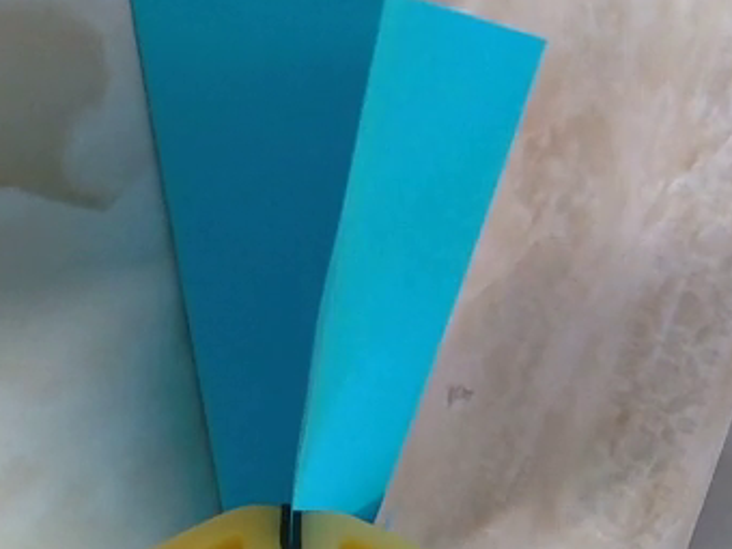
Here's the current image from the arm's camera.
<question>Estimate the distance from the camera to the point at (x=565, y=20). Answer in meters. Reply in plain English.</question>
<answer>Approximately 0.214 m.</answer>
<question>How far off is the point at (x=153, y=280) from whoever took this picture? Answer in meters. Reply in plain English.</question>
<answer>Maybe 0.129 m.</answer>
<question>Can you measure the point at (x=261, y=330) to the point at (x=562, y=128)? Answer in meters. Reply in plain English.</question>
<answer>The distance is about 0.144 m.</answer>
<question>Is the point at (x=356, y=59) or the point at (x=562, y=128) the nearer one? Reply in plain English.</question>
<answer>The point at (x=356, y=59) is the nearer one.</answer>
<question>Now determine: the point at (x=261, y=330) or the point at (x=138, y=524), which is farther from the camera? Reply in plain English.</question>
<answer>the point at (x=138, y=524)</answer>
